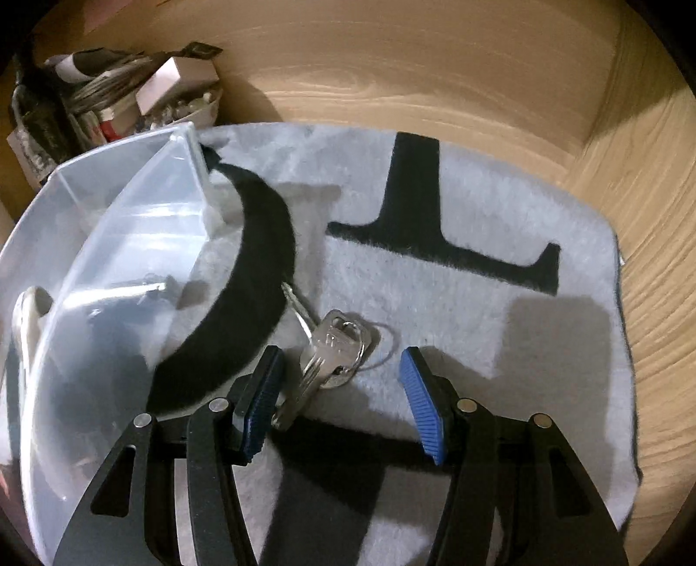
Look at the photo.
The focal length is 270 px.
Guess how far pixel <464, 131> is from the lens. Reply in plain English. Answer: Pixel <464, 131> sits 23.3 cm from the camera.
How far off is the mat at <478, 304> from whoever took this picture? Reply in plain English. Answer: The distance between the lens and the mat at <478, 304> is 13.8 cm.
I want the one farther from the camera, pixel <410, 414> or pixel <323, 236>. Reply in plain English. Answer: Depth comparison of pixel <410, 414> and pixel <323, 236>: the farther is pixel <323, 236>.
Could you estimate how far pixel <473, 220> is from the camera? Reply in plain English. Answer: The distance between the lens and pixel <473, 220> is 17.2 cm.
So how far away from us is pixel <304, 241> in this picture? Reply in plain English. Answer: From the lens, pixel <304, 241> is about 15.8 cm away.
